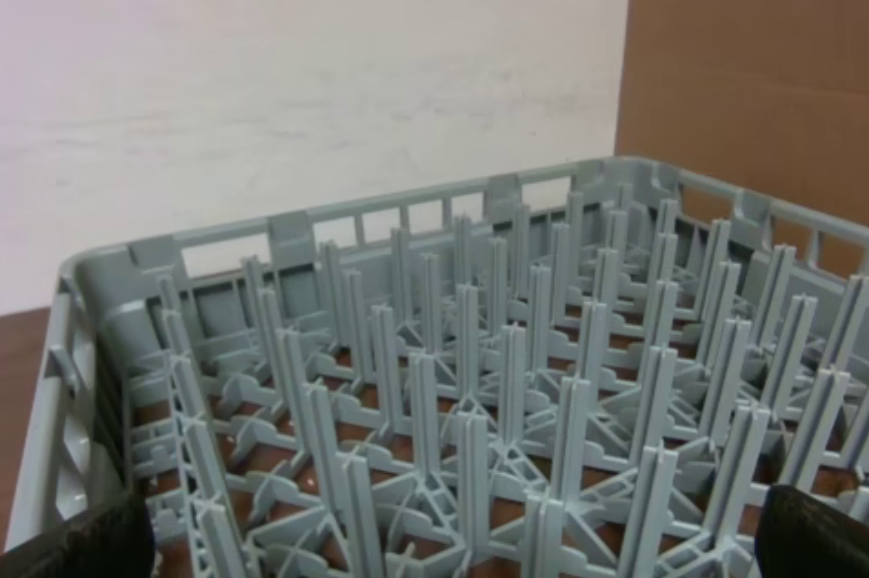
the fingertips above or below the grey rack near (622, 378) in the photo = below
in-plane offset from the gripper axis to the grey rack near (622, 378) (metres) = right: 0.113 / down: 0.135
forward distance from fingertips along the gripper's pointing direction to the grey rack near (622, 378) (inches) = 11.4
